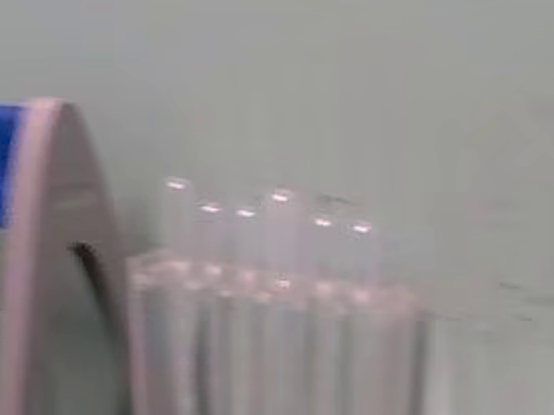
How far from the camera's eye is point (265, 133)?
469 mm

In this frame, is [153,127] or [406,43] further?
[153,127]

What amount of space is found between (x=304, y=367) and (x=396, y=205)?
114 millimetres

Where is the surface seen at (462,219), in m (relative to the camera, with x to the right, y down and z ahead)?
(0.097, 0.006, 0.409)

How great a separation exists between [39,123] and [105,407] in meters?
0.24

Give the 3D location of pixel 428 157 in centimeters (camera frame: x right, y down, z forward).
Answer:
(8.0, -2.6, 41.4)

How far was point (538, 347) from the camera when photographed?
0.40 metres

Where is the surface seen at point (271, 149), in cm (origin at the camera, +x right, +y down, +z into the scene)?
(-0.2, -3.3, 46.8)

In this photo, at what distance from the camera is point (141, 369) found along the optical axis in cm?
45.2

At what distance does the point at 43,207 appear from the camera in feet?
1.41

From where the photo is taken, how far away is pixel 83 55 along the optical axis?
0.54 metres

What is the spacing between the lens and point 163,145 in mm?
512

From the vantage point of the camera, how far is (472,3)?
1.281 feet

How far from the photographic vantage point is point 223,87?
1.574ft

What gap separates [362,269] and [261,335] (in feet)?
0.36

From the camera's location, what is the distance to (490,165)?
396 millimetres

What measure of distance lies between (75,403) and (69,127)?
0.825 feet

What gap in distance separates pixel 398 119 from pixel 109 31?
0.677 feet

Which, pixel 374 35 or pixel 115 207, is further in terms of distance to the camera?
pixel 115 207

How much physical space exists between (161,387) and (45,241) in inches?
4.31

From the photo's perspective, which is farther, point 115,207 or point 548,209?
point 115,207
